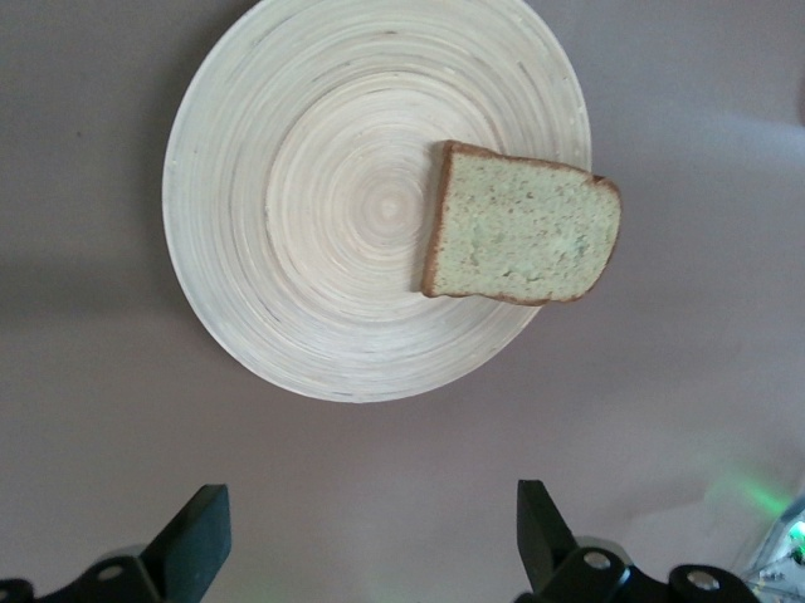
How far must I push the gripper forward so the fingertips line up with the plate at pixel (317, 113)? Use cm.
The plate at pixel (317, 113): 15.8 cm.

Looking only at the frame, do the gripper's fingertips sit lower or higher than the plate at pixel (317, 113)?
In the frame, the gripper's fingertips appear lower than the plate at pixel (317, 113).

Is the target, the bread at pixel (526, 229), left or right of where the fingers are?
The bread at pixel (526, 229)? right.

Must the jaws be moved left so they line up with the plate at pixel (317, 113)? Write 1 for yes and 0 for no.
1

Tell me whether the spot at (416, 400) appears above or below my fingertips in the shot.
In the shot, the spot at (416, 400) is above the fingertips.

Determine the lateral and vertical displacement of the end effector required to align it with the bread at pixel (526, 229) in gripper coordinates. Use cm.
The gripper should go 10.0 cm right and 10.2 cm up.

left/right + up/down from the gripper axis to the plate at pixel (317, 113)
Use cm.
The sideways and vertical offset from the gripper's axis to the plate at pixel (317, 113) is 4.6 cm left and 17.1 cm up.

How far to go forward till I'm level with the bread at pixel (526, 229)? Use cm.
About 21.0 cm along the axis.

